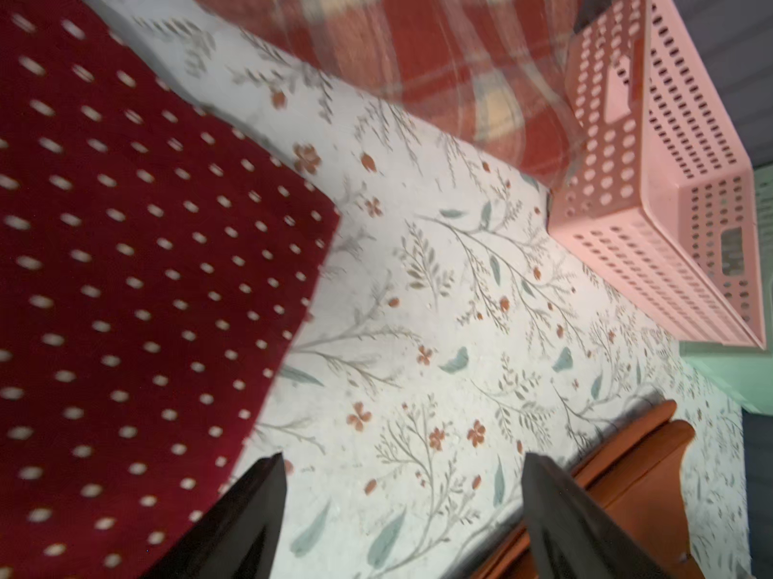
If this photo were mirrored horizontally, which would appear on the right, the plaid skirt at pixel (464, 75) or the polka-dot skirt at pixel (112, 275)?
The polka-dot skirt
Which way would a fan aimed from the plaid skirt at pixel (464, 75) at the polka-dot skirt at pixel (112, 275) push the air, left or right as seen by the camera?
Left
